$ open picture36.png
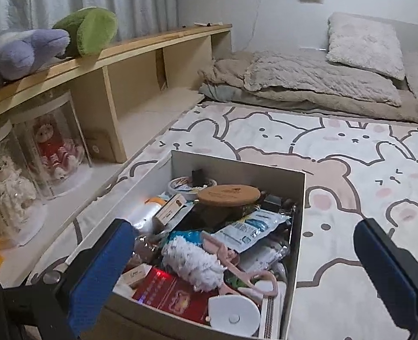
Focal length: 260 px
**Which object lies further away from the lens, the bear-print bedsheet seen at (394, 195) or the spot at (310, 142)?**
spot at (310, 142)

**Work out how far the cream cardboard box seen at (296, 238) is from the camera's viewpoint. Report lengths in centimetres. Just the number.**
34.0

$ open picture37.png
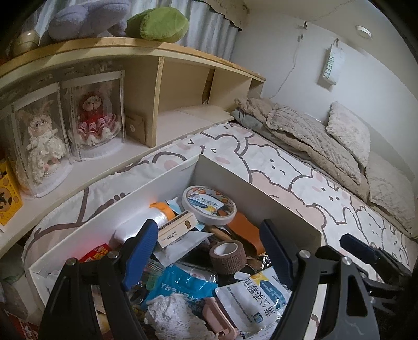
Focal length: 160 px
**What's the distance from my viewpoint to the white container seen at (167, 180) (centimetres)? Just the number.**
22.8

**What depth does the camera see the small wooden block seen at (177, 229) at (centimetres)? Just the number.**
18.5

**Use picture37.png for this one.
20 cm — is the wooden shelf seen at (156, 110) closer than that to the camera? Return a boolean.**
false

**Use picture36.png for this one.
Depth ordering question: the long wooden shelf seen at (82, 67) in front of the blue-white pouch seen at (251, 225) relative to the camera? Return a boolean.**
false

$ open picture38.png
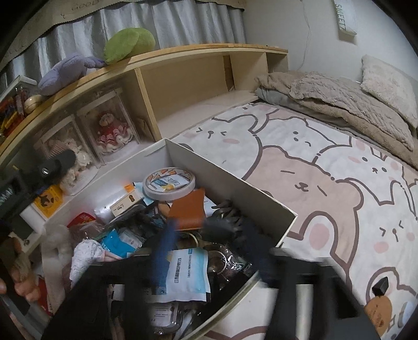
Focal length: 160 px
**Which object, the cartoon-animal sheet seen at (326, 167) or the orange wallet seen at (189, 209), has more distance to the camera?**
cartoon-animal sheet

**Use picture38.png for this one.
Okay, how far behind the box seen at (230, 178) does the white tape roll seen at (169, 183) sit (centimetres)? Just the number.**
5.9

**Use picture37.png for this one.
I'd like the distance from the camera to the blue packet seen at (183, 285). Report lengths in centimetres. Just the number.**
14.1

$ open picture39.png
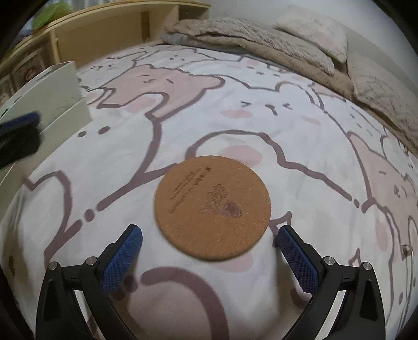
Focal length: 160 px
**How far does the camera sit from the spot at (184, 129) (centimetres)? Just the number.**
19.6

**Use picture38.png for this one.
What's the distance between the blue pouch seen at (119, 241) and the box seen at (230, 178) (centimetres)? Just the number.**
17.2

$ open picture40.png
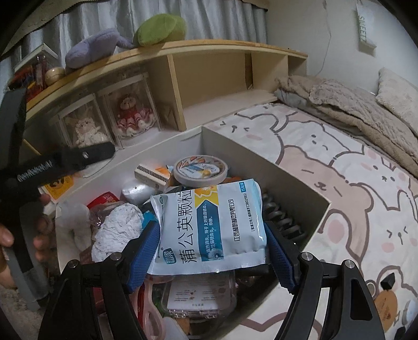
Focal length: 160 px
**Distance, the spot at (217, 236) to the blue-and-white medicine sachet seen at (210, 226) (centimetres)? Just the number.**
0.9

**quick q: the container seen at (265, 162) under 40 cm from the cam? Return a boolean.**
true

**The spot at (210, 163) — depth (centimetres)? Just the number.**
30.1

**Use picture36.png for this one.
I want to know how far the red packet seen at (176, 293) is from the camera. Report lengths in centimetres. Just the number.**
27.5

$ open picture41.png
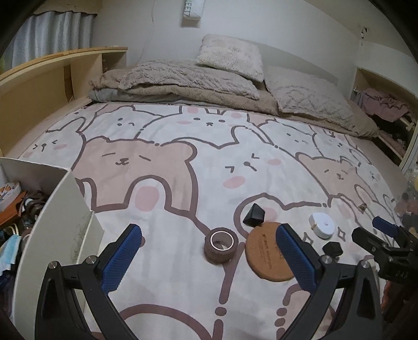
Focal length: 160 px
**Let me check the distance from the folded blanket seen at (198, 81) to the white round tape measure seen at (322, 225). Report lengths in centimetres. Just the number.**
70.5

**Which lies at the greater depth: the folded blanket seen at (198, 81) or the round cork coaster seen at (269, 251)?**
folded blanket

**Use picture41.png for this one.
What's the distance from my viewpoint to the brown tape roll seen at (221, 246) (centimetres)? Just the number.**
19.3

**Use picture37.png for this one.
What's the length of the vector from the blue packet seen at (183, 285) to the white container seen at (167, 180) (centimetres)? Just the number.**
14.4

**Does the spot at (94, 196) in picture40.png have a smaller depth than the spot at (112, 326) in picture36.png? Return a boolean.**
true

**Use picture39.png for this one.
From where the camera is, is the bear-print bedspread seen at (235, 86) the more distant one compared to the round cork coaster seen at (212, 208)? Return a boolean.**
true

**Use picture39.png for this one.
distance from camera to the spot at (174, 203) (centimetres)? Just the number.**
12.3

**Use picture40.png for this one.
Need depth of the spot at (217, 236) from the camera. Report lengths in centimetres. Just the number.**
9.9

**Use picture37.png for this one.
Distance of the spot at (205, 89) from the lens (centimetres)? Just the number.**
91.1

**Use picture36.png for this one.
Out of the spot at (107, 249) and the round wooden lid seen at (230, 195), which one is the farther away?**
round wooden lid seen at (230, 195)

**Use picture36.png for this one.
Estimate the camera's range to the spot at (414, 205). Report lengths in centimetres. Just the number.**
46.0

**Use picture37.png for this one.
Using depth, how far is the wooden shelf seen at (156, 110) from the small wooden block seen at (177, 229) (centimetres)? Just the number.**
30.6

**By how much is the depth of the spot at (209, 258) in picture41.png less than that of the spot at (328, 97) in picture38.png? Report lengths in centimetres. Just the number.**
28.3

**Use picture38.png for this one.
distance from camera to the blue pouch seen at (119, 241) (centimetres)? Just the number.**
17.7

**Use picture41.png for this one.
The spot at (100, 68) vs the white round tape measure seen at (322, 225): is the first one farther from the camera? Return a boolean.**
true

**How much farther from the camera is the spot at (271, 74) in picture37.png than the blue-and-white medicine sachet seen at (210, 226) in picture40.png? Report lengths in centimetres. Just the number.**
85.4

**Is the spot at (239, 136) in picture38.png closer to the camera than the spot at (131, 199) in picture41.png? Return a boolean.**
false

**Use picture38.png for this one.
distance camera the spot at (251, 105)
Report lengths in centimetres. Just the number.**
66.0

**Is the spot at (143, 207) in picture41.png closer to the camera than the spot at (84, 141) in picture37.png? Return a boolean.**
true

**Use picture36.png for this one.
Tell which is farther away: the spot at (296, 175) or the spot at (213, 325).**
spot at (296, 175)

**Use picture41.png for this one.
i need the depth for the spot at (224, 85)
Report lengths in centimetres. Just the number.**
64.9

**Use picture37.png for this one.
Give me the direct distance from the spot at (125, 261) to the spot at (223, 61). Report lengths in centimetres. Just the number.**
62.5

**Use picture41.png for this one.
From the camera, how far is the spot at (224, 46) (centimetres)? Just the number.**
65.6

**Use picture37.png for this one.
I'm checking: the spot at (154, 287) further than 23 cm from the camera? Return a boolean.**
false

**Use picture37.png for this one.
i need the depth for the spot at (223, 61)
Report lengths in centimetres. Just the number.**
46.6

